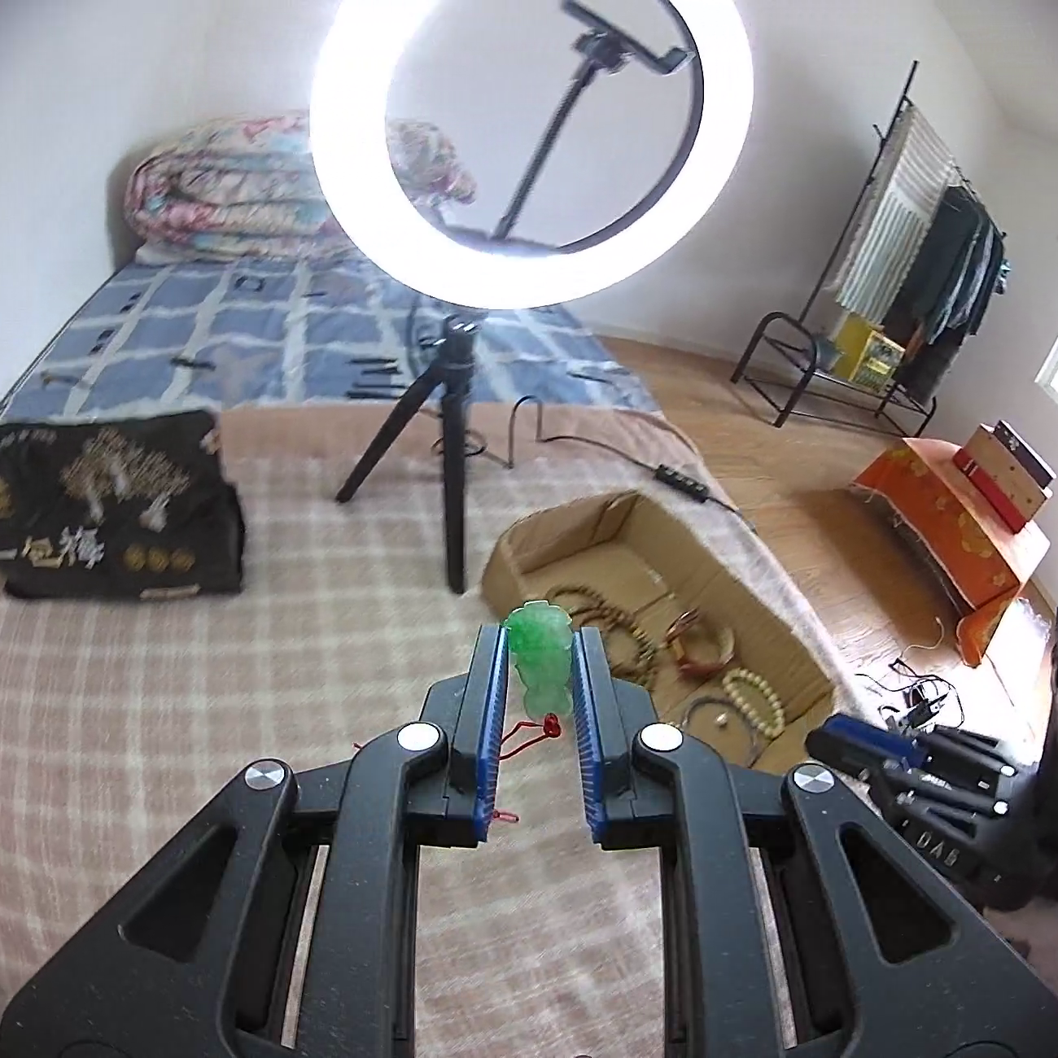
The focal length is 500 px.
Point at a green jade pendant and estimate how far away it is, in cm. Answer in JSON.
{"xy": [543, 668], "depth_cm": 11.5}
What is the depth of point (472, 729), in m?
0.080
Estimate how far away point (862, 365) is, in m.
1.800
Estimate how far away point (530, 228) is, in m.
1.477
